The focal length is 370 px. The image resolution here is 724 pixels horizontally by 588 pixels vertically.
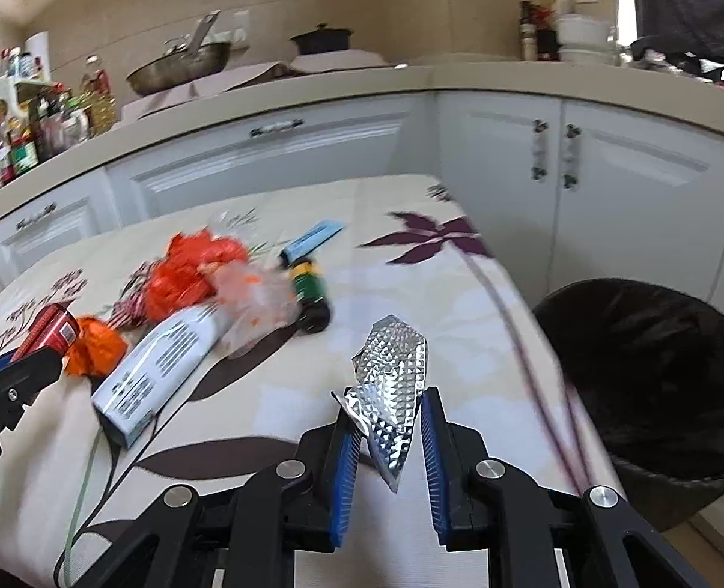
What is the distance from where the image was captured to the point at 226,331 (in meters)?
0.22

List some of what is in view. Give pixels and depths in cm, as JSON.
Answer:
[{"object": "cream floral-print cloth", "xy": [404, 305], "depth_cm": 23.5}, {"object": "black liner", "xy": [662, 395], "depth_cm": 32.3}, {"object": "white-and-blue flat carton", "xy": [163, 365], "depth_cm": 18.0}]

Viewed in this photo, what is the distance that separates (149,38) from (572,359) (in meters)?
1.48

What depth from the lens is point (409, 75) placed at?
2.589 ft

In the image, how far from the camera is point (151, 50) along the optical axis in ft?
3.03

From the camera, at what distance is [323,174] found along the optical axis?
84.8 centimetres

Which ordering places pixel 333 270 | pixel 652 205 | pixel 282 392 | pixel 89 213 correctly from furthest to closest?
pixel 89 213, pixel 652 205, pixel 333 270, pixel 282 392

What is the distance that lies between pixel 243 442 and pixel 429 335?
0.12 metres

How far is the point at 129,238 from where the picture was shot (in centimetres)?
47.8

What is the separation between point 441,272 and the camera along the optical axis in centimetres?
26.4

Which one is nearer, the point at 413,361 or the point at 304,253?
the point at 413,361

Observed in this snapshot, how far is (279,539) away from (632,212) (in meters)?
0.64

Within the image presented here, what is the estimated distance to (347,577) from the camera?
10.1 centimetres

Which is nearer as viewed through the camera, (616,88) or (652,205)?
(616,88)

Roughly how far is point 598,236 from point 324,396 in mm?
600

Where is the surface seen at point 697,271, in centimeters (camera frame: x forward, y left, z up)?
(38.3, -49.6, 4.1)

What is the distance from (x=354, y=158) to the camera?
85.8 centimetres

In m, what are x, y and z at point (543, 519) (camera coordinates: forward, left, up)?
(0.056, -0.034, -0.044)
